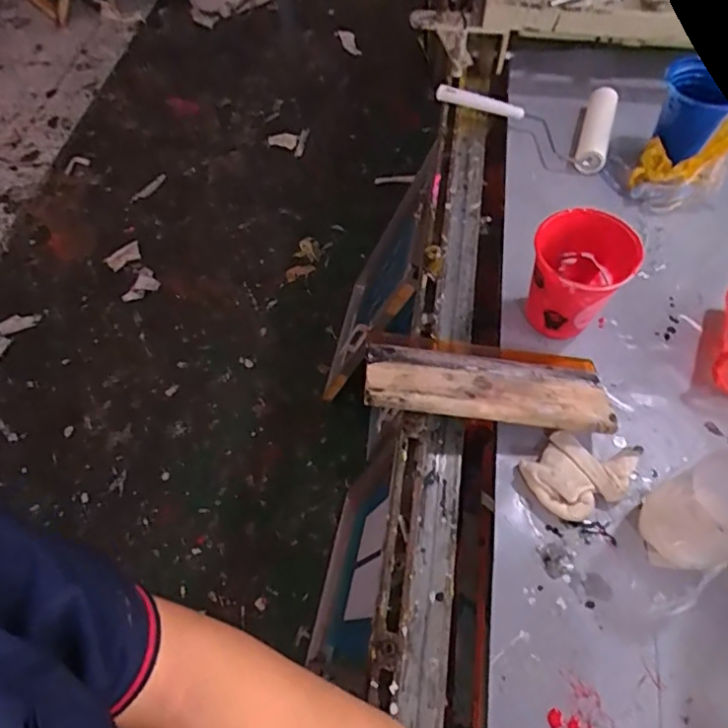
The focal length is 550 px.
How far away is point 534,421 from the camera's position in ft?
2.005

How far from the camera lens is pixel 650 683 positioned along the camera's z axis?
53.7 cm

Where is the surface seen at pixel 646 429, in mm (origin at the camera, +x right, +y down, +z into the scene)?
(338, 78, 662)

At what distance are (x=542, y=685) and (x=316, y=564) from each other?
2.728 ft

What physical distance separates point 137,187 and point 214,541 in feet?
4.091

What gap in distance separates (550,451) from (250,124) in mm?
1713

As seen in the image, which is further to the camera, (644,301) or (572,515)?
(644,301)

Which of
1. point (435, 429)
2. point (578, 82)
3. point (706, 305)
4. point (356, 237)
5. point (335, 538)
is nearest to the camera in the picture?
point (435, 429)

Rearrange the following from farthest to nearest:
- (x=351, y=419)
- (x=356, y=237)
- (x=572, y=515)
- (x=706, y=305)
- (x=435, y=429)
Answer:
(x=356, y=237)
(x=351, y=419)
(x=706, y=305)
(x=435, y=429)
(x=572, y=515)

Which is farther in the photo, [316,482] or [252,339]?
[252,339]

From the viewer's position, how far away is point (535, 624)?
56.9 centimetres

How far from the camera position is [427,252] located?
2.375 feet

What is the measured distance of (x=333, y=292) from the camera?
167.8 cm

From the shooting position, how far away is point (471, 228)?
0.808m

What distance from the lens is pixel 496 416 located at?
0.609 m

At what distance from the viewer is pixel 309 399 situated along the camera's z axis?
152.8 cm

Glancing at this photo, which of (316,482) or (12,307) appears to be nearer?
(316,482)

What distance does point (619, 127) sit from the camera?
866mm

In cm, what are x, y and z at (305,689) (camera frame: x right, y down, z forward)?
(-3.7, 20.4, 34.8)

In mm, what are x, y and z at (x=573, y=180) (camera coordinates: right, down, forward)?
(319, -280, 844)

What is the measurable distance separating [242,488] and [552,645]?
38.72 inches

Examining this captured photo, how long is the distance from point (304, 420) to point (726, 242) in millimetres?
1035

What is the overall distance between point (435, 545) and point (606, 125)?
67.3cm
